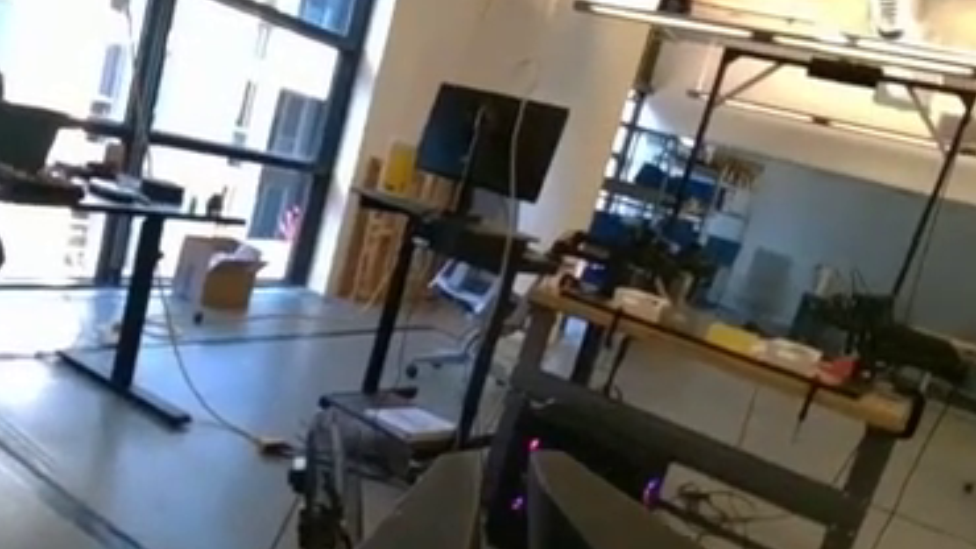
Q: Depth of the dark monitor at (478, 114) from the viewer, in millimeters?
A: Around 3145 mm.
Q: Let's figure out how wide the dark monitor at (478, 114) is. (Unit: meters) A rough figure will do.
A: Around 0.34 m.
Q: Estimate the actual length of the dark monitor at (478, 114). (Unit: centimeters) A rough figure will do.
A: Around 50 cm.
